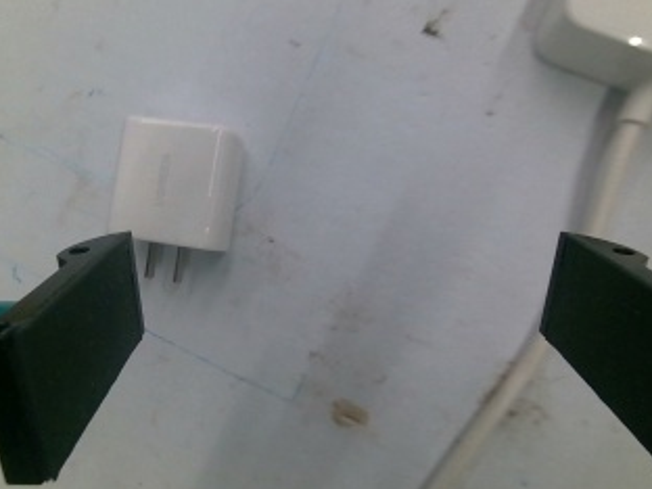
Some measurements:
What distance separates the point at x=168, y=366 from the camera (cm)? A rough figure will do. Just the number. 20
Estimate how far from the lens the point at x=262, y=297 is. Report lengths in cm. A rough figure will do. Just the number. 20
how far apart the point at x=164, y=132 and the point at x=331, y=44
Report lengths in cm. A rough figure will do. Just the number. 8
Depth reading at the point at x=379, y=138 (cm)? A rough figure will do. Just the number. 19
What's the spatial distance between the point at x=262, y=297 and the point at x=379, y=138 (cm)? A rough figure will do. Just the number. 8
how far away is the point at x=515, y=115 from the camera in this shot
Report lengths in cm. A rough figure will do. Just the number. 19
